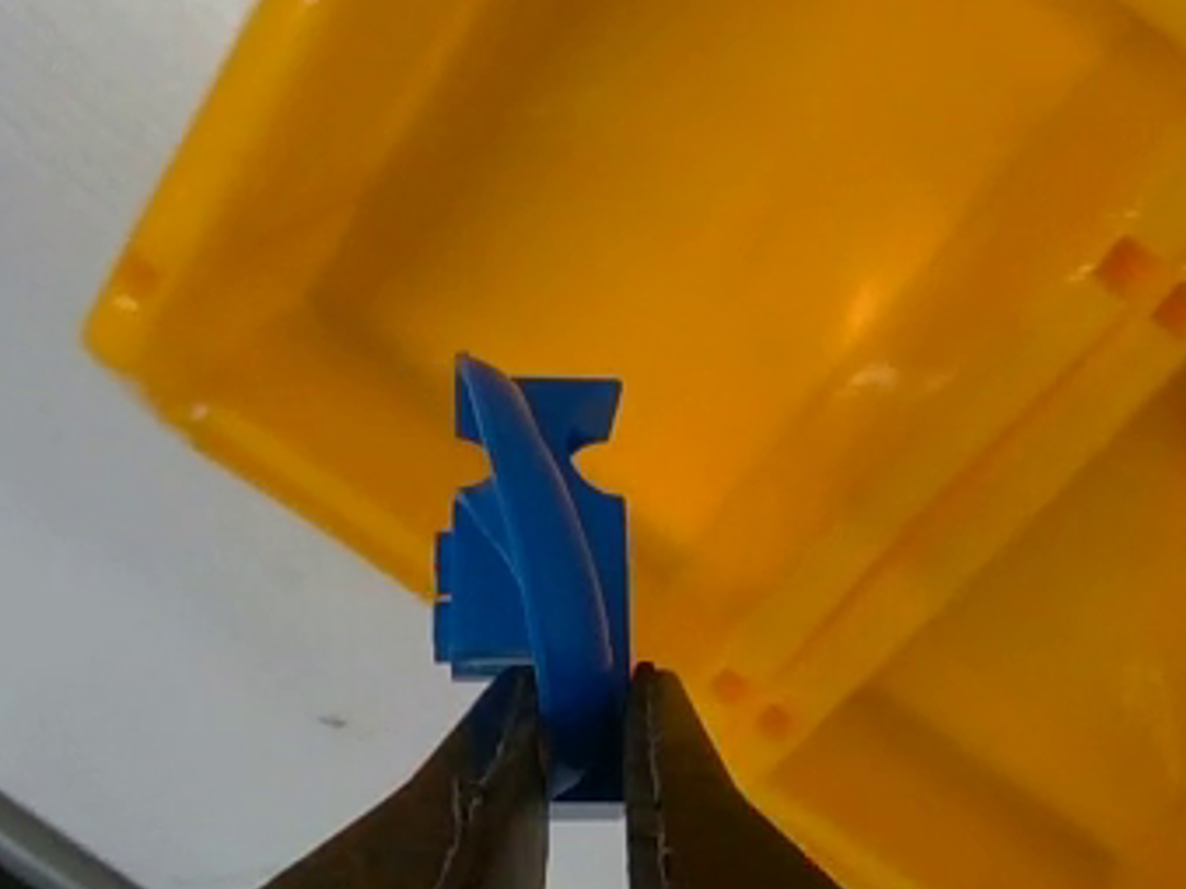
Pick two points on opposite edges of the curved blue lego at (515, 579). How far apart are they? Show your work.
Actual span ≈ 2.1 cm
Edges: (439, 579), (627, 579)
Span in pixels = 627 - 439 = 188 px
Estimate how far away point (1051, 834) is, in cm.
30.8
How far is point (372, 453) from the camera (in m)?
0.270
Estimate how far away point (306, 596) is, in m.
0.327
